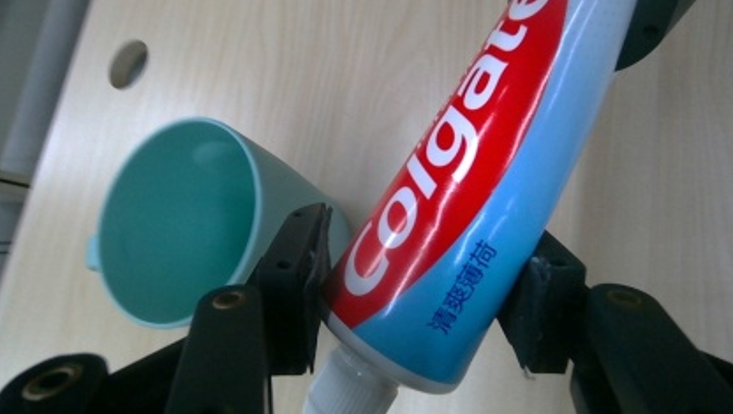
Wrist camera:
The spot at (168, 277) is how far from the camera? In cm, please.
18.8 cm
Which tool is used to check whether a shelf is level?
A spirit level.
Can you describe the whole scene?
A tube of Colgate toothpaste with its white cap pointing down is held between black gripper jaws. A teal cup lies to the left, with its open end showing. Behind them is a pale wood-grain surface with a round hole in it near the upper left.
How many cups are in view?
There is one cup in view.
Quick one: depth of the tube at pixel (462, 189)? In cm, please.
7.1 cm
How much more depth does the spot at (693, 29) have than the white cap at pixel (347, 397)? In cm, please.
11.3 cm
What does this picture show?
A black gripper is holding a red and blue tube of Colgate toothpaste next to a teal cup on a light wood surface.
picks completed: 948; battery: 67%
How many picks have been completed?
948 picks have been completed.
